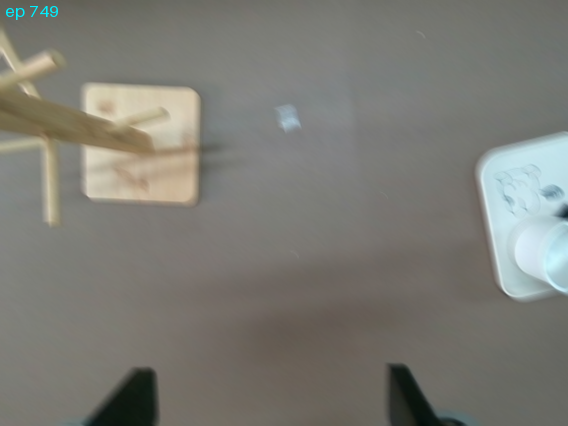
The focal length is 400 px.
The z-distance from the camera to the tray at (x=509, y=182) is 54.7 centimeters.
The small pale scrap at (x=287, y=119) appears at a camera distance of 55.7 centimeters.
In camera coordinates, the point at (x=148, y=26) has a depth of 55.8 centimeters.
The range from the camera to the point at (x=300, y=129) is 55.7 centimeters.
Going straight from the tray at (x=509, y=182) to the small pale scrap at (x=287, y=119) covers 32.7 centimeters.
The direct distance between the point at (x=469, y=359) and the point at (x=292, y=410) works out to 27.3 centimeters.
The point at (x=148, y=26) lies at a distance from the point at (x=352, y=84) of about 29.4 centimeters.
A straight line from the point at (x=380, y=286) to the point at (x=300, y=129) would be 25.2 centimeters long.
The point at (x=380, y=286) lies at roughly 56.4 centimeters from the camera.
